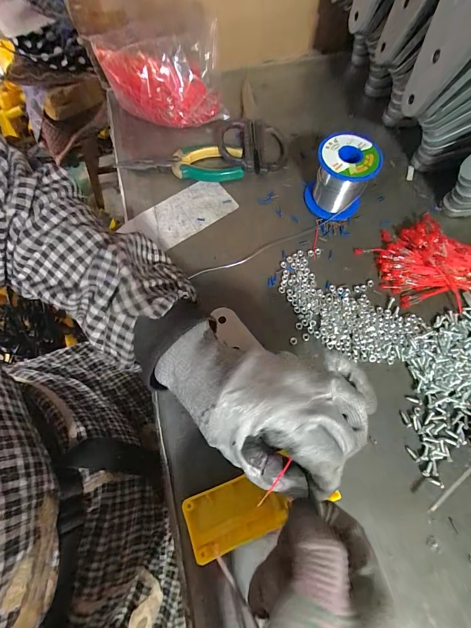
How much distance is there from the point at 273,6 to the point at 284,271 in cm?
47.0

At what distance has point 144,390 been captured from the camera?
16.76 inches

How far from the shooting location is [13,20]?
76.9 cm

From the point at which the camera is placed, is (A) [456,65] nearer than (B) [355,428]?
No

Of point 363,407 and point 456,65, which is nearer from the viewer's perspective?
point 363,407

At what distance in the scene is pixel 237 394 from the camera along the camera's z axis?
0.176 meters

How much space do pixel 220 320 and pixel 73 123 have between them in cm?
95.4

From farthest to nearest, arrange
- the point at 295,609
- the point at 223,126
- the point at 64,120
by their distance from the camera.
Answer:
the point at 64,120
the point at 223,126
the point at 295,609

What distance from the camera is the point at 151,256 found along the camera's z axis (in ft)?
0.882

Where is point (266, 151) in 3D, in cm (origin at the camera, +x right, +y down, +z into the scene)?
(3.9, -20.5, 37.0)

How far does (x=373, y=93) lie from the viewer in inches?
16.54

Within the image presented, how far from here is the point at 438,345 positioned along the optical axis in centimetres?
29.2

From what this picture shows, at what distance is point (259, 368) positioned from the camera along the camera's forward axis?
0.605 ft

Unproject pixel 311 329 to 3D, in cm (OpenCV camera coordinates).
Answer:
(7.8, 1.5, 30.0)

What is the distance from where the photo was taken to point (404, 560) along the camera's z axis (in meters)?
0.239

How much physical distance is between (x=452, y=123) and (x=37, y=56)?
1.052m

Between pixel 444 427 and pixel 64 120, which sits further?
pixel 64 120

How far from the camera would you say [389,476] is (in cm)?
26.0

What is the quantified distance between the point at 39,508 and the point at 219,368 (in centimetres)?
13.5

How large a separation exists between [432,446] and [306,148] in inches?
14.19

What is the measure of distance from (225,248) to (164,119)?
8.18 inches

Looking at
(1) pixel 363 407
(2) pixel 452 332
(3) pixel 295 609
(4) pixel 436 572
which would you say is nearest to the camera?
(3) pixel 295 609

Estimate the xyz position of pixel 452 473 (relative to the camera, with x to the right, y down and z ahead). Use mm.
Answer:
(193, 142, 261)
